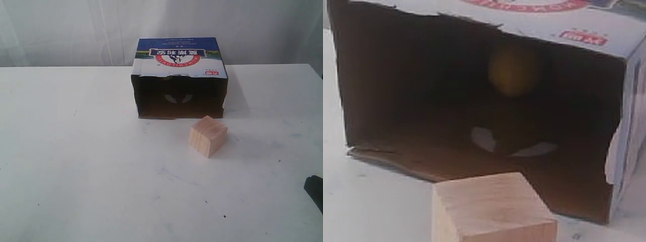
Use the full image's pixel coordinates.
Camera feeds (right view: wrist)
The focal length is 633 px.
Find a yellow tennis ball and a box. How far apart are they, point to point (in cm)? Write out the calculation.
Yellow tennis ball: at (514, 70), depth ≈ 62.7 cm
Box: at (462, 72), depth ≈ 67.7 cm
Offset across the image ≈ 5.3 cm
Depth offset = 67.7 − 62.7 = 5.0 cm
Total distance = √(offset across the image² + depth offset²) = √(5.3² + 5.0²) = 7.3 cm
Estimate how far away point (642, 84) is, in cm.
46.4
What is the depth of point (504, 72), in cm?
63.3
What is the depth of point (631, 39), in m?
0.433
